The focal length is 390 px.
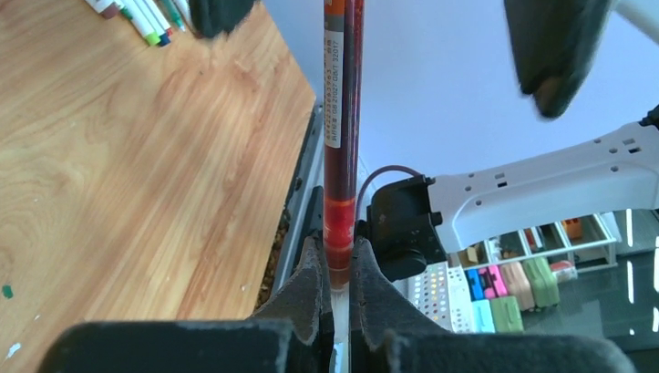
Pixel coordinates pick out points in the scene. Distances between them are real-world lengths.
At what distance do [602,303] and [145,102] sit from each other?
160.16 inches

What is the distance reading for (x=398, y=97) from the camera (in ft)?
2.134

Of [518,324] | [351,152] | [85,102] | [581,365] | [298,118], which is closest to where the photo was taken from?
[581,365]

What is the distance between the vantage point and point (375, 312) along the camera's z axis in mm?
80

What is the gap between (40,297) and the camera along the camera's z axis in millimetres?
188

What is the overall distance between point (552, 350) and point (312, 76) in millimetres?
630

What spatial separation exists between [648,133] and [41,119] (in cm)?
43.2

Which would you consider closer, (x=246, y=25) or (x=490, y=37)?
(x=246, y=25)

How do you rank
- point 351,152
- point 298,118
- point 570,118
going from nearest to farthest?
point 351,152 → point 298,118 → point 570,118

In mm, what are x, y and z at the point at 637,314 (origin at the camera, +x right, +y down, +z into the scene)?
(2572, 1063, 3111)

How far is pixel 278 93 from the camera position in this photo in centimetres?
49.3

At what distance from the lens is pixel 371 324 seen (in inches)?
2.86

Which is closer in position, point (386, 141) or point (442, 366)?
point (442, 366)

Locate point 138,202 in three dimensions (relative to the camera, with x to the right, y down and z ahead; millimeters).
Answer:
(-121, 11, 254)

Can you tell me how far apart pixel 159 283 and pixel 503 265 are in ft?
12.791

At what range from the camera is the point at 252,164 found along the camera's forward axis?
15.42 inches

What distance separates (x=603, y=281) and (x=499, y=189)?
3.924 meters

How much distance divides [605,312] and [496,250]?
1.043m

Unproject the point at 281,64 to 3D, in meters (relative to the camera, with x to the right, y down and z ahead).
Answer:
(-0.063, -0.161, 0.528)

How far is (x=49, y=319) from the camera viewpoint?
188 millimetres

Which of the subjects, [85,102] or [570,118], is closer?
[85,102]

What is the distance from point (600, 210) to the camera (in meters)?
0.329

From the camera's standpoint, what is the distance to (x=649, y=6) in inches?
8.25
